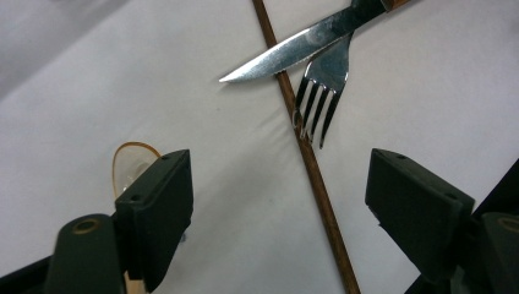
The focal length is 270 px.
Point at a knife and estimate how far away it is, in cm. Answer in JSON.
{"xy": [312, 39], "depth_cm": 14.6}
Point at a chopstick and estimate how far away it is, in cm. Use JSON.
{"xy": [321, 197], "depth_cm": 14.5}
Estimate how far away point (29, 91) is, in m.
0.136
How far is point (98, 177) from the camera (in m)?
0.135
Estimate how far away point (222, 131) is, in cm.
14.4
